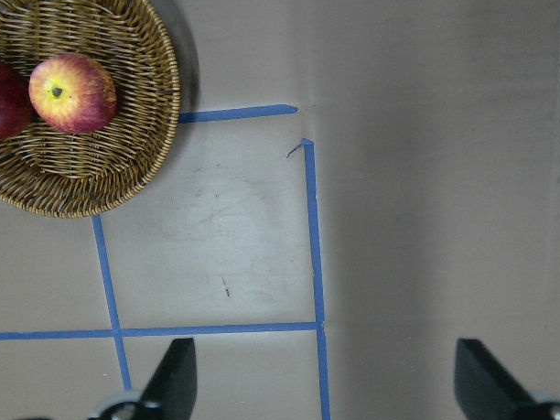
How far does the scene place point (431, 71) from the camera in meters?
0.404

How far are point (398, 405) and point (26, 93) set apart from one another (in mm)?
519

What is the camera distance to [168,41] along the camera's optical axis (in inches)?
15.10

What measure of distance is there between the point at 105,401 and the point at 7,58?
1.341 feet

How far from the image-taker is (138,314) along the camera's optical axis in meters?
0.493

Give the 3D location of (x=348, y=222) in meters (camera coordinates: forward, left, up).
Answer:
(0.446, -0.072, -0.014)

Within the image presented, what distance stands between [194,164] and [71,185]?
0.133 metres

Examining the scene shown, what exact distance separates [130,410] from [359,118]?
1.198ft

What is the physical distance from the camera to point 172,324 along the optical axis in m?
0.493

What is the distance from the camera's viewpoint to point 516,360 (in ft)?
1.520

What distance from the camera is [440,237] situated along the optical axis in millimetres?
440

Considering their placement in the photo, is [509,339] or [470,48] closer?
[470,48]

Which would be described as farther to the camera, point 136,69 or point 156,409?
point 136,69

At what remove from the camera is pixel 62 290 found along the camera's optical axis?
495 millimetres

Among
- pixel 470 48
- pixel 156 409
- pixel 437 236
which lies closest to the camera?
pixel 156 409

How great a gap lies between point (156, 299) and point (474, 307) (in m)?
0.353

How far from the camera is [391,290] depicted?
459 mm

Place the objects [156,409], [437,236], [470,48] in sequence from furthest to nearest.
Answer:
[437,236] > [470,48] > [156,409]

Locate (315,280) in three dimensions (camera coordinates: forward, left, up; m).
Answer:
(0.464, -0.039, -0.077)

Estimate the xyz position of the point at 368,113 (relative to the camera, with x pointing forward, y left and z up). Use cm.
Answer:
(41.9, -8.7, 9.6)

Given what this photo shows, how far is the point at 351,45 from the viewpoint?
0.406m

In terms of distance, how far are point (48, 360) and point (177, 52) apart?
400 millimetres

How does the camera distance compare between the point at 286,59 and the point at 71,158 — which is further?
the point at 71,158
